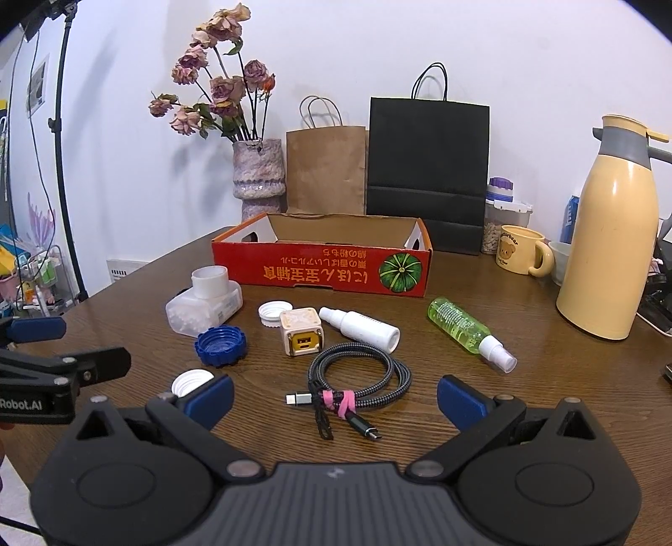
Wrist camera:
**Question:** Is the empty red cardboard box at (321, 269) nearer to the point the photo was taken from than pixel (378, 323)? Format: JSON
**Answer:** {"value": false}

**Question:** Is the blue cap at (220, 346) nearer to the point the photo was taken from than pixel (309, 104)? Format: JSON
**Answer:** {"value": true}

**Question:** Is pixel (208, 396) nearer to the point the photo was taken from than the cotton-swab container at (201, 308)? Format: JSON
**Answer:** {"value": true}

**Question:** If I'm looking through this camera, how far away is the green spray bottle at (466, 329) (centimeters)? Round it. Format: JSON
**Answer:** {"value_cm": 31}

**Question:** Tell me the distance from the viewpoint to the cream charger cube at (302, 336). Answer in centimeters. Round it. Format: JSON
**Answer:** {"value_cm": 31}

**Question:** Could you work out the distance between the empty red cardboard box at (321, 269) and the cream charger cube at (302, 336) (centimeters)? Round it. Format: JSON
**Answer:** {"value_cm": 16}

